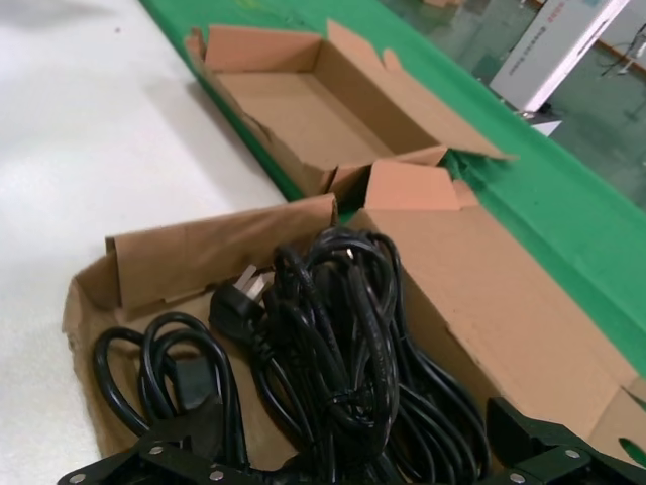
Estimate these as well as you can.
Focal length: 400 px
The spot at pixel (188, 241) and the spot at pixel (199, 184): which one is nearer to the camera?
The spot at pixel (188, 241)

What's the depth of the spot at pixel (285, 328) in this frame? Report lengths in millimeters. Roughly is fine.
Roughly 246mm

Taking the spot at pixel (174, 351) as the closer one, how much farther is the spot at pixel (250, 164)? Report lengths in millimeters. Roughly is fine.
Roughly 149mm

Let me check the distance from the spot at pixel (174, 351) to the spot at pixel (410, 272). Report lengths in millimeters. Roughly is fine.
Roughly 186mm

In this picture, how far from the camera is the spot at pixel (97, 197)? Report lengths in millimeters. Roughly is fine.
Roughly 311mm

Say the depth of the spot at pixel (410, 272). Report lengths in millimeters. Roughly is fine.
Roughly 322mm

